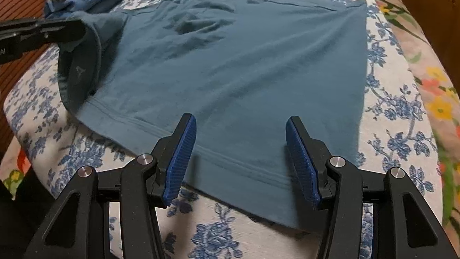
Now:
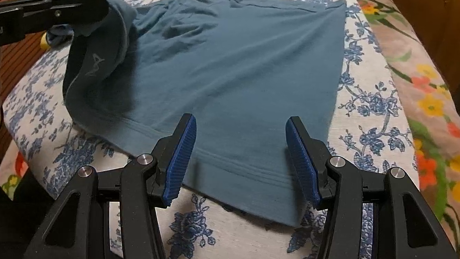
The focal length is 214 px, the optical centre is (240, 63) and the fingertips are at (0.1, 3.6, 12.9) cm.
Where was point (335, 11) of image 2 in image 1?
[355, 11]
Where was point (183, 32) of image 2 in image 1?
[198, 27]
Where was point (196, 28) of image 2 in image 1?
[212, 23]
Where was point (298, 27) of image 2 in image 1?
[319, 26]
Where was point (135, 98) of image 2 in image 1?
[147, 98]
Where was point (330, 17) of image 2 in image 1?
[351, 17]
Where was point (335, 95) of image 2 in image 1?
[362, 97]
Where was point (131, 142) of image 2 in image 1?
[145, 145]
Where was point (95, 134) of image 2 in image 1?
[104, 135]
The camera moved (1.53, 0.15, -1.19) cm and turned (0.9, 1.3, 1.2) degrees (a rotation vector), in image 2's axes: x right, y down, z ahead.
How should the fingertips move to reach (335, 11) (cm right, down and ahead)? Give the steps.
In image 1: (355, 11)
Lens distortion: too large to triangulate
Depth ≈ 24.6 cm
Right of the camera ≈ 12.0 cm
Down from the camera ≈ -6.5 cm
Offset = (right, down, depth) - fingertips = (12.0, -6.5, 24.6) - (0.1, 3.6, 12.9) = (11.9, -10.1, 11.7) cm
Would the fingertips close on that exact spot? no
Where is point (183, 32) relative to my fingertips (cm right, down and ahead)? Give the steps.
In image 1: (198, 27)
Lens distortion: small
Corrected for the turn = (198, 27) rotated by (-0.9, -1.3, -1.2) degrees = (192, 31)
Parallax in x = 192 - 183 = 9 px, too small to triangulate
Depth ≈ 26.6 cm
Right of the camera ≈ -7.3 cm
Down from the camera ≈ -4.0 cm
Offset = (right, down, depth) - fingertips = (-7.3, -4.0, 26.6) - (0.1, 3.6, 12.9) = (-7.4, -7.6, 13.7) cm
Would the fingertips close on that exact spot? no
